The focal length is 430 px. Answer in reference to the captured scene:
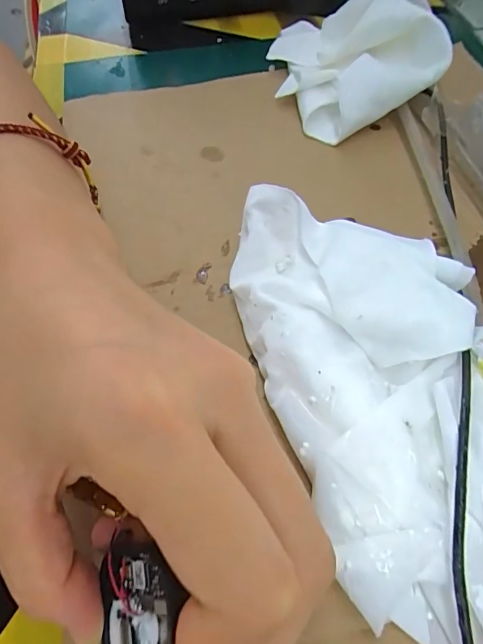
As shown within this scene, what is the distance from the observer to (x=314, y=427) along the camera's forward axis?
136 mm

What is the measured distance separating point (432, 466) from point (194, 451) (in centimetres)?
8.9

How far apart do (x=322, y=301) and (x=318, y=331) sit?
12mm

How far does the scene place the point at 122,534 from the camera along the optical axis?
0.417 feet

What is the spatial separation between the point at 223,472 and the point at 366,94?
8.96 inches

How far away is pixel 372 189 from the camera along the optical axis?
0.240 m

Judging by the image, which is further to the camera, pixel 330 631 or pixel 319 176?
pixel 319 176

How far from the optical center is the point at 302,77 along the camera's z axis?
0.242 meters

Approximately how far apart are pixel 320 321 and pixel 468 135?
13.5 cm

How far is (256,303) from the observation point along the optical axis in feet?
0.516

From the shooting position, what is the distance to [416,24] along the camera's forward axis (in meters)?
0.227

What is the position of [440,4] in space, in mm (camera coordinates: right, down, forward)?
(154, -245, 320)

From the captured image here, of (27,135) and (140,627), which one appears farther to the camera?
(27,135)

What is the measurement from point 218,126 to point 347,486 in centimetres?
19.9

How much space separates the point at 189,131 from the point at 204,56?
100mm

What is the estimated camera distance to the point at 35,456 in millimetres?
99

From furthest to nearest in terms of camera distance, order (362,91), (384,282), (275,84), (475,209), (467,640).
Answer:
(275,84), (362,91), (475,209), (384,282), (467,640)

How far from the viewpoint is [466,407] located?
0.141 metres

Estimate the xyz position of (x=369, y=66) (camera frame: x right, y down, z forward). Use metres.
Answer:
(0.071, -0.142, 0.232)

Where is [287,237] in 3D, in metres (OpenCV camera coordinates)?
(0.019, -0.034, 0.171)

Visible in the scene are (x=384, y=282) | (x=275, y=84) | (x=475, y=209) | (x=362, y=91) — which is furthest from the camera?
(x=275, y=84)

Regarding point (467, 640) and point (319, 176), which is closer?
point (467, 640)

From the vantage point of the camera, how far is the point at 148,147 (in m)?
0.233
